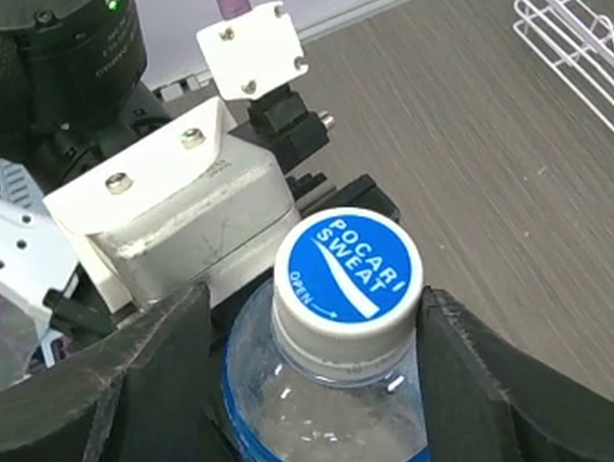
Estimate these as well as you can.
Ranking the objects by how close they appear to the image's bottom edge, closest first, does the bottle seen at column 320, row 379 rank above the white cap seen at column 347, row 270? -> Yes
With y measured upward from the image's bottom edge, which of the bottle seen at column 320, row 379 or the white cap seen at column 347, row 270 comes first when sorting by y descending? -> The white cap
